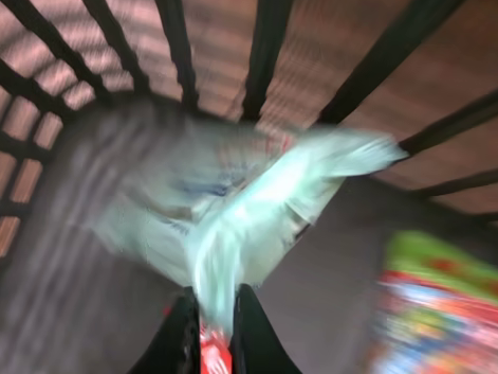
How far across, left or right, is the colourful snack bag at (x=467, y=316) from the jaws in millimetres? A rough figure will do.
Right by 131 millimetres.
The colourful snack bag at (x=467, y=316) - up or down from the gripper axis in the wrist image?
Down.
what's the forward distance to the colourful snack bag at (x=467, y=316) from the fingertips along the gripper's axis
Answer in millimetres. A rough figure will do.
59 millimetres.
